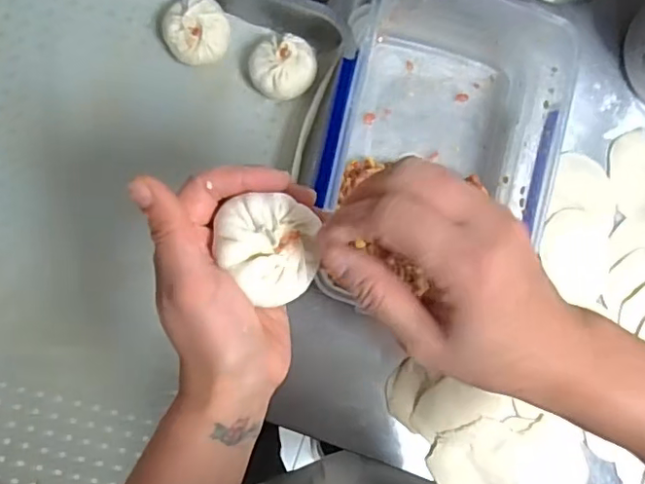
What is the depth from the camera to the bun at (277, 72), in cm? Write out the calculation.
Edges: (246, 67), (317, 67)
Actual size parallel to the image plane ≈ 7.2 cm
Size in pixels = 317 - 246 = 71 px
Focal length ≈ 570 px
Depth = focal length × actual size / size in pixels = 570 × 7.2 / 71 = 57.8 cm
